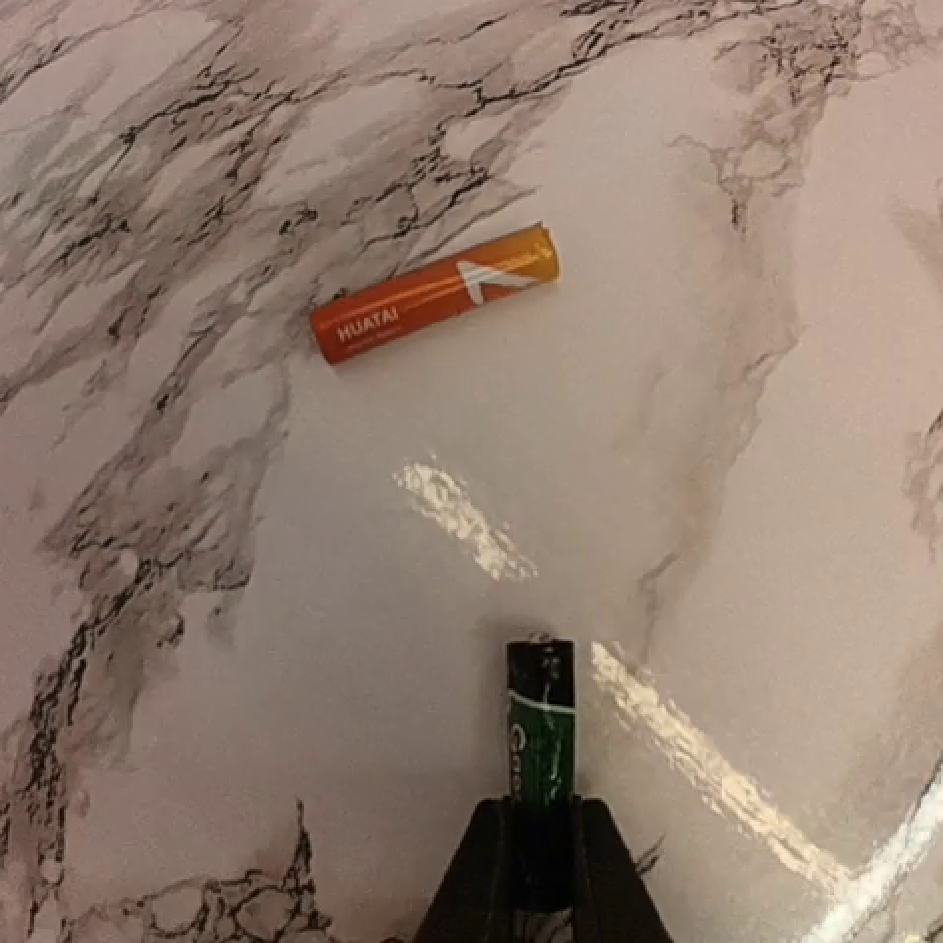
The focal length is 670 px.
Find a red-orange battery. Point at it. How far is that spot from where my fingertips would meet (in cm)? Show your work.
Where the fingertips would meet: at (542, 828), depth: about 9.3 cm
Red-orange battery: at (436, 293), depth: about 10.8 cm
Forward = object depth - fingertip depth = 10.8 - 9.3 = 1.5 cm
Right of the fingertips: about -1.7 cm
Down from the fingertips: about -8.4 cm
Distance = sqrt(forward^2 + right^2 + down^2) = sqrt(1.5^2 + (-1.7)^2 + (-8.4)^2) = 8.7 cm
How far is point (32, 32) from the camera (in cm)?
14.1
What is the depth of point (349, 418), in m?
0.112
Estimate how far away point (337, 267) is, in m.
0.118
